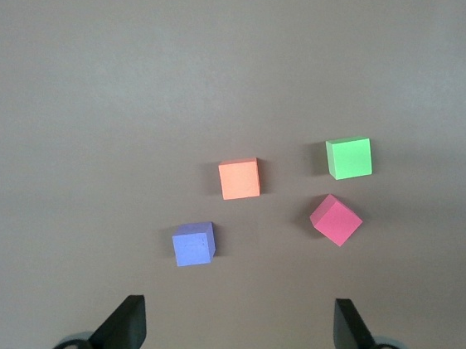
Reading the photo row by row from the bottom, which of the green block at (349, 154) or the bluish-purple block at (194, 244) would you reach first? the bluish-purple block
Which way should the wrist shift in the image, left or right, to go from hovering above the orange block at (238, 173) to hovering above the green block at (349, 154)? right
If a robot asked for the item further right, in the camera's view, chose wrongly, which did it take, the green block at (349, 154) or the bluish-purple block at (194, 244)? the bluish-purple block
If you swept your eyes down from the top edge of the picture, which of the green block at (349, 154) or the bluish-purple block at (194, 244) would you come to first? the green block
